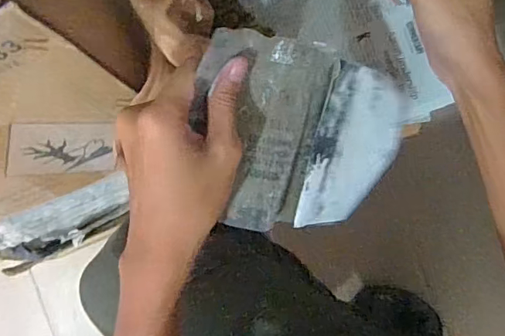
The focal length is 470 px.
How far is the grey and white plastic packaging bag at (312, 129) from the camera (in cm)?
35.8
